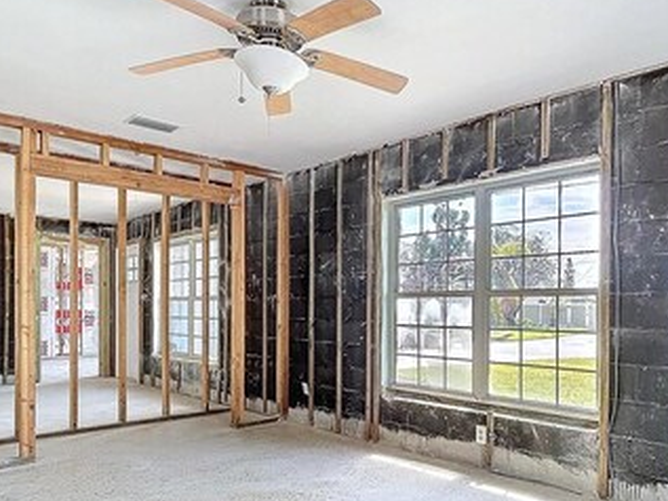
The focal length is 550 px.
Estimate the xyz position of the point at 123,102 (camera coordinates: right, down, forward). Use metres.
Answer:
(-1.41, -1.00, 4.23)

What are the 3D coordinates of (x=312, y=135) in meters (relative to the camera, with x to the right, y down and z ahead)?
(-0.13, -0.91, 4.73)

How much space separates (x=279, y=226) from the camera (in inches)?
236

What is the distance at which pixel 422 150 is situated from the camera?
15.1 feet

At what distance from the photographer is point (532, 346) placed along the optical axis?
12.1 feet

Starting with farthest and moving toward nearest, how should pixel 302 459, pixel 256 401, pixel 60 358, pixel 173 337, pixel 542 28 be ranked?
1. pixel 60 358
2. pixel 173 337
3. pixel 256 401
4. pixel 302 459
5. pixel 542 28

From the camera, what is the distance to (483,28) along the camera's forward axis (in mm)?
2793

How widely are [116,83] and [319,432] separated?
333 cm

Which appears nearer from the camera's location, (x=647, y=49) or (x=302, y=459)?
(x=647, y=49)

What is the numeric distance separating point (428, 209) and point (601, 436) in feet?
7.44

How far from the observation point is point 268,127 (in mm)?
4594

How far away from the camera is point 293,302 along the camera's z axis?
5.86 m

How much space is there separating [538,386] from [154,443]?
3.32m

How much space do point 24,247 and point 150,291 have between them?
3.82 metres

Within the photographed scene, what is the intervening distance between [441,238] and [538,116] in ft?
4.00

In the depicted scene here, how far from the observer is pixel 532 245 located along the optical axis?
377 cm

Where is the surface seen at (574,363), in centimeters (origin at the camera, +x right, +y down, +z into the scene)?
(161, 75, 341)

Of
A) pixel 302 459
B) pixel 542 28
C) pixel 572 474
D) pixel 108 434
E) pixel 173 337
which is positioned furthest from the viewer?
pixel 173 337

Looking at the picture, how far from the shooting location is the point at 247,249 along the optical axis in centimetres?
658

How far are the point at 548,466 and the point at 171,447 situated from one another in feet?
10.2

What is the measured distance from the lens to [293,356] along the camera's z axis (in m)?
5.80

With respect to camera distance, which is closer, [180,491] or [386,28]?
[386,28]

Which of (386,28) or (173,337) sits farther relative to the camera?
(173,337)
